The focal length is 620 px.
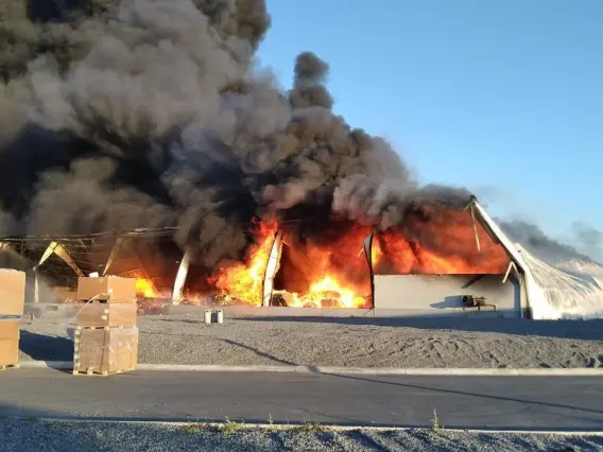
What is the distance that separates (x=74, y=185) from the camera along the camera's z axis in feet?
116

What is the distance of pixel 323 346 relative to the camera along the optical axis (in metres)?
14.8

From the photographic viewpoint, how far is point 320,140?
34200 mm

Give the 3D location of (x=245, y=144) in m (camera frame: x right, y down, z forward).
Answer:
(-3.00, -4.37, 33.10)

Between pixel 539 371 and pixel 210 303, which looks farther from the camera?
pixel 210 303

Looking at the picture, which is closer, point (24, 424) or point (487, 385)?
point (24, 424)

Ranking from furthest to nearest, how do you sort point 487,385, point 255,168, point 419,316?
1. point 255,168
2. point 419,316
3. point 487,385

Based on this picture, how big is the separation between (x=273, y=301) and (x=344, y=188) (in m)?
7.67

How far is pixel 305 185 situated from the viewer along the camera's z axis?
32.2 m

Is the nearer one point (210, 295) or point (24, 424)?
point (24, 424)

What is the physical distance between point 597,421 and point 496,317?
19.4m

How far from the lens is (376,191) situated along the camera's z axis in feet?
102

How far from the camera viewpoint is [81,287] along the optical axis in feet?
41.3

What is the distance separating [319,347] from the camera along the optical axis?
1471 centimetres

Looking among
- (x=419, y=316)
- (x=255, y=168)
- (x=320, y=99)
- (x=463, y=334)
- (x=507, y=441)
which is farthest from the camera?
(x=320, y=99)

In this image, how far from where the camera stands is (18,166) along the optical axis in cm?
3941

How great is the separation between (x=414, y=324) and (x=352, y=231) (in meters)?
11.9

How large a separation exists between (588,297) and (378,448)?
106ft

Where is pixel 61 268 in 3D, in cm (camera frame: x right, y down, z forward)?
(-1644, 294, 4193)

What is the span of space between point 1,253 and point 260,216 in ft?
60.6

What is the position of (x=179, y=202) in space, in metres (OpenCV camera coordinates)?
(-6.92, -1.36, 34.96)

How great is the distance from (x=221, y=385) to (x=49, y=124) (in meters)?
29.4

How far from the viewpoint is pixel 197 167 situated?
3460 centimetres
